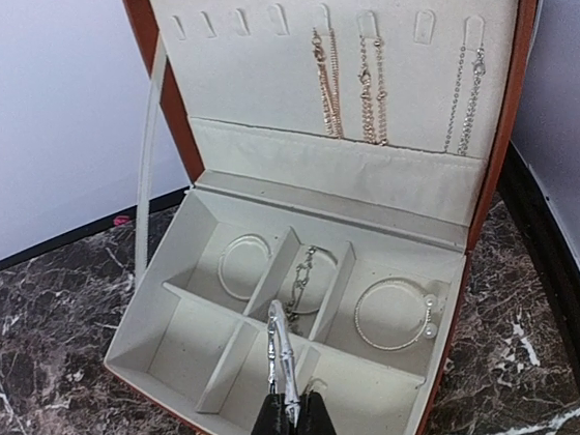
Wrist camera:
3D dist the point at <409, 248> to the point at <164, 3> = 0.233 m
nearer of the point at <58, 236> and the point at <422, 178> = the point at <422, 178>
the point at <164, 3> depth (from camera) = 0.193 m
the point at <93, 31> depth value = 0.218 m
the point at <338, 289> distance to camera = 0.260 m
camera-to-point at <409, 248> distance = 0.233 m
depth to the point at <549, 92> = 0.259 m
